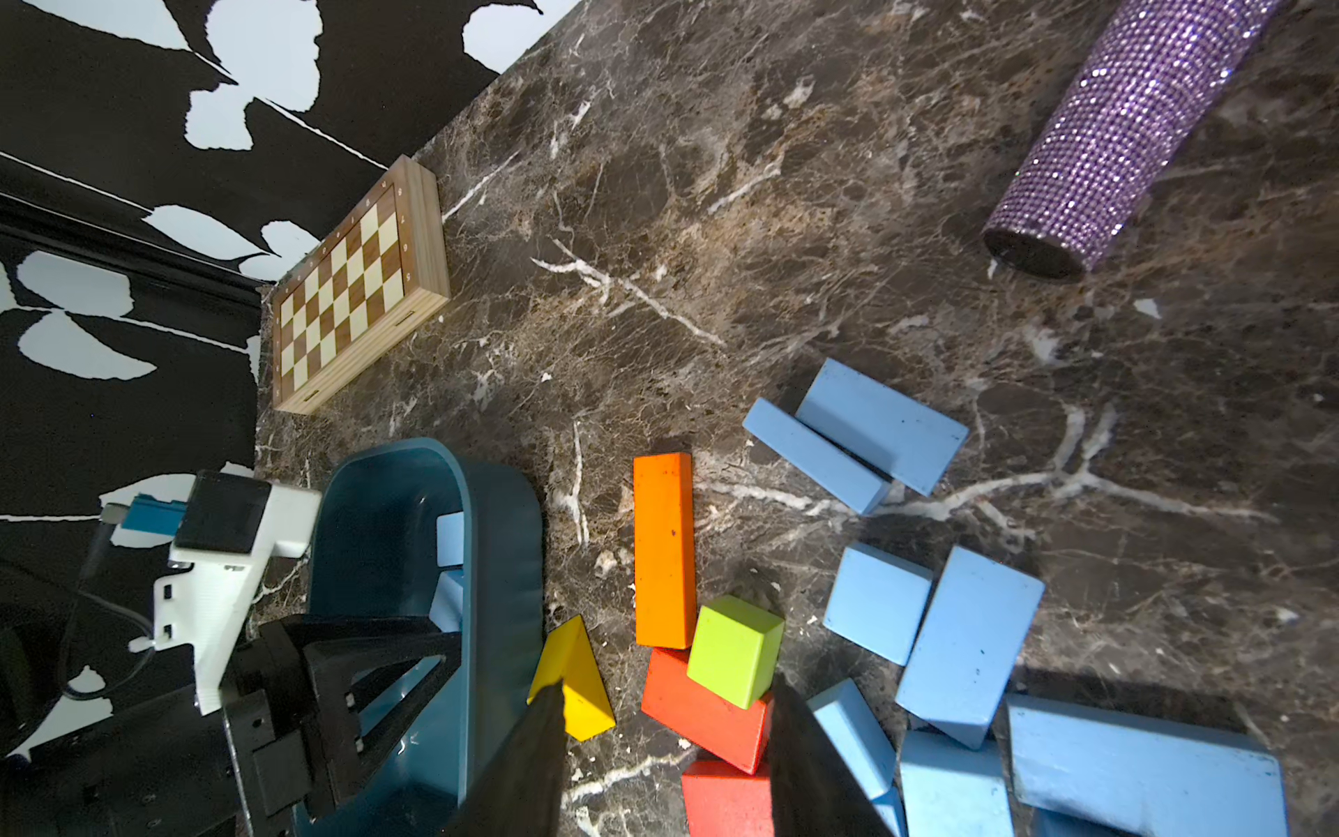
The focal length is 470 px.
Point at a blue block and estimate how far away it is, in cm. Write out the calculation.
Position in the image: (983, 605)
Endpoints: (934, 725), (1000, 564)
Apparent span = √((1000 − 934)² + (725 − 564)²) = 174 px
Real span ≈ 6.0 cm
Distance from the camera = focal length × real span ÷ apparent span = 470 × 6.0 ÷ 174 = 16.2 cm
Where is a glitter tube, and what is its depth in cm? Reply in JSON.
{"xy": [1169, 50], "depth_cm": 14.3}
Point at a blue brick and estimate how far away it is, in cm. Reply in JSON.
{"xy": [1151, 777], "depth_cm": 14.1}
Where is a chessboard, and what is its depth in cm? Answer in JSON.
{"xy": [369, 286], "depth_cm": 39.2}
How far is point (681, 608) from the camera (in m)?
0.227
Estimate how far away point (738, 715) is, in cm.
20.7
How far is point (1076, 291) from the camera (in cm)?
17.6
